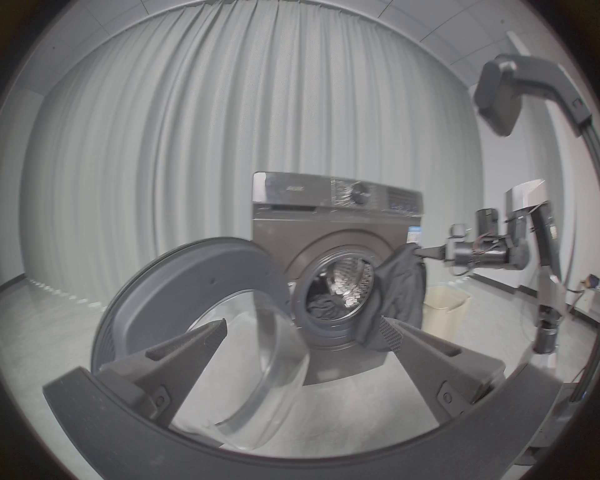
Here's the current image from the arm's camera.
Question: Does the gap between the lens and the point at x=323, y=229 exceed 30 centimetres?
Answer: Yes.

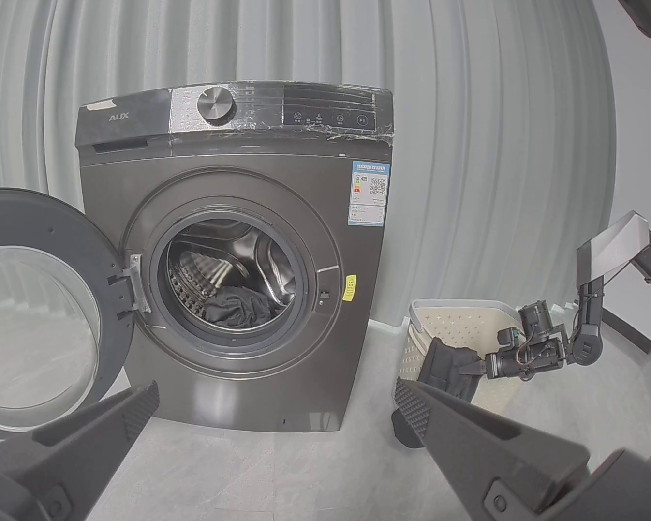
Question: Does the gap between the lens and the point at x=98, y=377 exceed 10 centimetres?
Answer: Yes.

